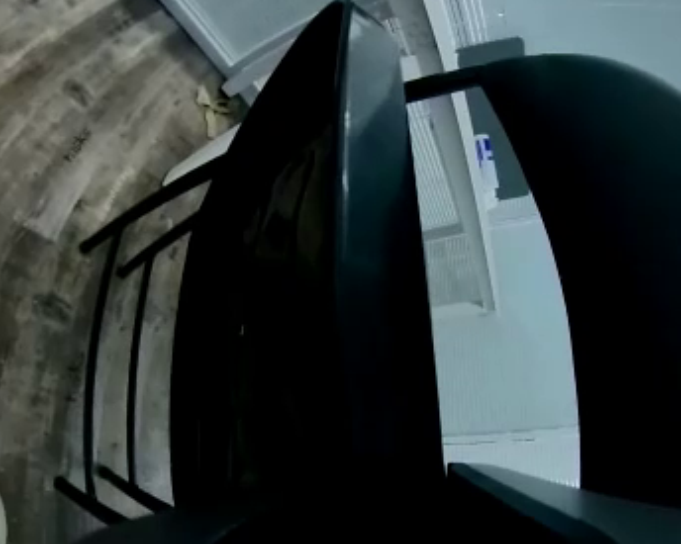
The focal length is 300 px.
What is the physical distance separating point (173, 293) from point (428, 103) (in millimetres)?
725

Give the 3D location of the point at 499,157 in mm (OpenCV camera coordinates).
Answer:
(667, -527, 1166)

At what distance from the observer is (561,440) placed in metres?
0.902

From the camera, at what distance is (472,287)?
1364mm

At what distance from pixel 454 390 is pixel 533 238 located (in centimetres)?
93.4

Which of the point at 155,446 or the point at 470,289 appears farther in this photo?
the point at 470,289

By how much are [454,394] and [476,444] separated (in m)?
0.253

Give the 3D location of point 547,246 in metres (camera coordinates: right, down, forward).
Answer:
(1.074, -0.172, 1.347)

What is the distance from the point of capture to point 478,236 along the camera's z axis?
2.695ft

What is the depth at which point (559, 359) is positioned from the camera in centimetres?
106.8

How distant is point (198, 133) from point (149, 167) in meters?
0.231

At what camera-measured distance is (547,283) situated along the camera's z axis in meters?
1.260

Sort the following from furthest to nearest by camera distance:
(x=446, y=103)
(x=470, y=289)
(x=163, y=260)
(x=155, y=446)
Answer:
(x=470, y=289)
(x=163, y=260)
(x=155, y=446)
(x=446, y=103)

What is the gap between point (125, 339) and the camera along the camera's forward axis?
611 millimetres

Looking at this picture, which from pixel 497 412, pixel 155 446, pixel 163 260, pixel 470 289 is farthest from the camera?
pixel 470 289

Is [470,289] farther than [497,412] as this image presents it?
Yes

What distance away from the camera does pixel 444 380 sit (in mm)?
1290

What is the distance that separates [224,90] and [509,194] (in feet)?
4.320

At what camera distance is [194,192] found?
86.8 centimetres

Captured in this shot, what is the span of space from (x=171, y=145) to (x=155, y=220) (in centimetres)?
24.1

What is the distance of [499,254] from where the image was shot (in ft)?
4.797

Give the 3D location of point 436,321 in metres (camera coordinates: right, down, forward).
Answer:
(0.487, 0.248, 1.452)
